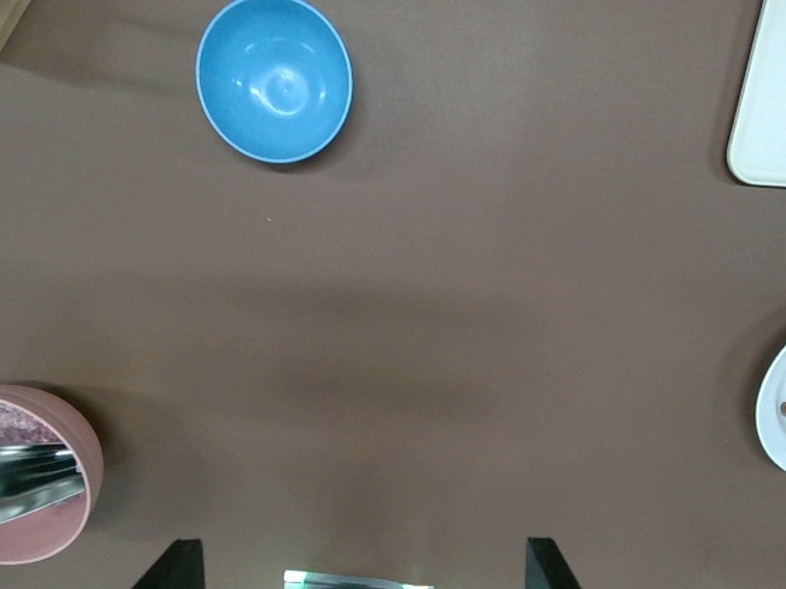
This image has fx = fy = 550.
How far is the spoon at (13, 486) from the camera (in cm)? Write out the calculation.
Real size ≈ 8.1 cm
Edges: (11, 444), (16, 517)
Size in pixels = √((16 − 11)² + (517 − 444)²) = 73 px
Depth = focal length × real size / size in pixels = 550 × 8.1 / 73 = 61.0 cm
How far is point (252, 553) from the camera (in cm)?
68.1
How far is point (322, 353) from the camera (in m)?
0.600
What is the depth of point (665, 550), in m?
0.689
